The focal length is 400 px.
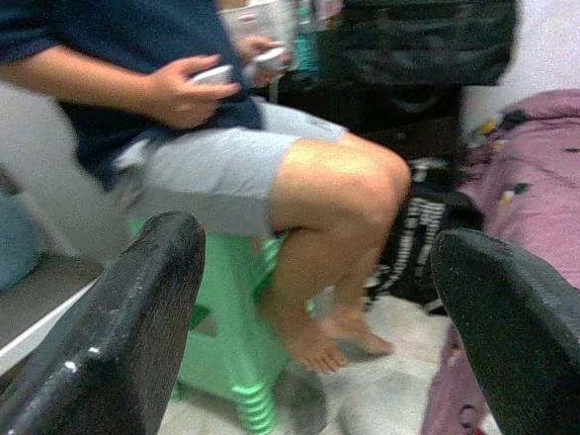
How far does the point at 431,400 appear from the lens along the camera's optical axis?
0.935 m

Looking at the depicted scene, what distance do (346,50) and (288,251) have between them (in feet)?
2.052

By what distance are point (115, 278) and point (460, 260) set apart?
0.072 meters

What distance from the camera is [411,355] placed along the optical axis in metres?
1.095

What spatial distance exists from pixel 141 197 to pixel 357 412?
71.4cm

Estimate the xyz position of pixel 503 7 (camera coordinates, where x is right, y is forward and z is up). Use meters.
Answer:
(0.480, 0.890, 0.472)

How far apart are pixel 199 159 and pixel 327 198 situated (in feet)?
0.678

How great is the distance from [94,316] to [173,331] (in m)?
0.022

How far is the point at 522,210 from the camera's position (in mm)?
856

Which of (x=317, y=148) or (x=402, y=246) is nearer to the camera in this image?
(x=317, y=148)

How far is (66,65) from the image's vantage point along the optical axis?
1.851 ft

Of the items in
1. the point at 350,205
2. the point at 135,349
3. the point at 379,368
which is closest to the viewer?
the point at 135,349

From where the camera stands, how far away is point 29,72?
1.823ft

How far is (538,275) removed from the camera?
0.070 m

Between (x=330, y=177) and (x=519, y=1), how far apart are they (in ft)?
2.344

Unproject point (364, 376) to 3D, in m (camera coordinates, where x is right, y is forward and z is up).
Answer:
(0.195, 1.056, -0.418)

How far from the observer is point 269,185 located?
0.580 meters

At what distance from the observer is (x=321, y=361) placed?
0.810m

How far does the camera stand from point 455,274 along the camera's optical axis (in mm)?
93

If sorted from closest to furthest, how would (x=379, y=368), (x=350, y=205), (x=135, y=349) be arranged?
1. (x=135, y=349)
2. (x=350, y=205)
3. (x=379, y=368)

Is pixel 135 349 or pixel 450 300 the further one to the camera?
pixel 450 300

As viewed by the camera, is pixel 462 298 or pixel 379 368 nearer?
pixel 462 298

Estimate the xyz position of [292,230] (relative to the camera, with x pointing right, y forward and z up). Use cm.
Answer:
(0.5, 64.2, -2.1)
